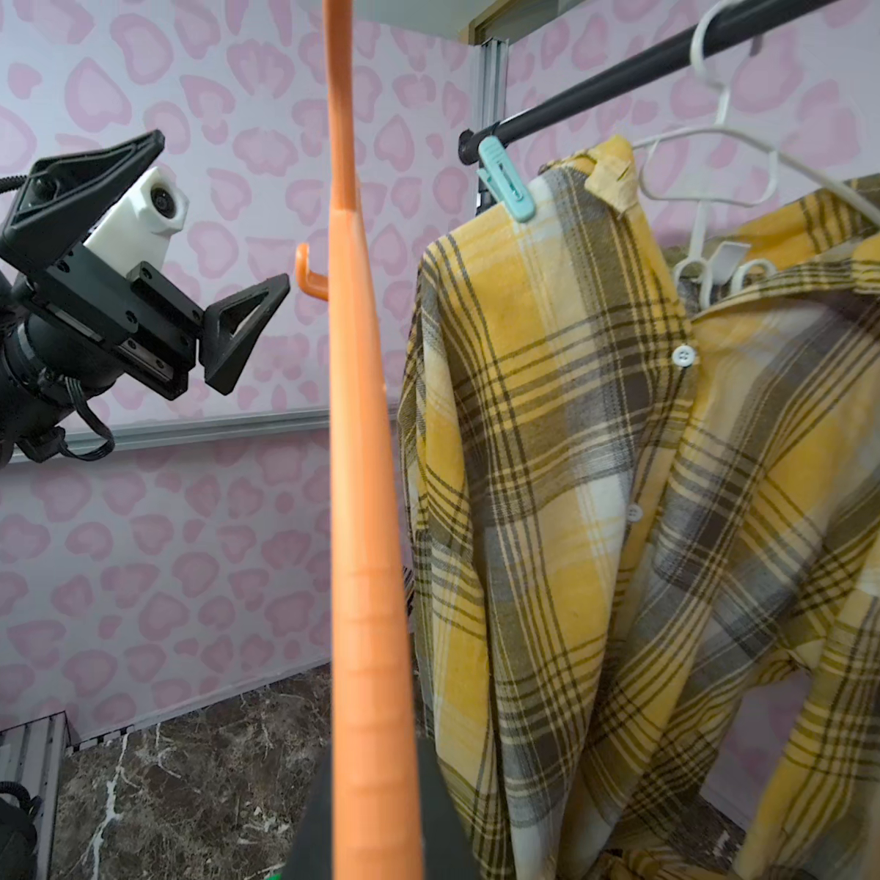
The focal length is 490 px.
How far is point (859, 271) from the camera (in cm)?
27.9
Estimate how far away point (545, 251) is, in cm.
30.7
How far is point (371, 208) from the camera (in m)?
0.794
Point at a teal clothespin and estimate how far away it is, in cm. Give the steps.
Location: (504, 182)
Edges: (480, 143), (526, 221)
Apparent size = √((526 - 480)² + (221 - 143)²) = 91 px
True size ≈ 5.9 cm
Distance = focal length · true size / apparent size = 490 · 5.9 / 91 = 31.8 cm
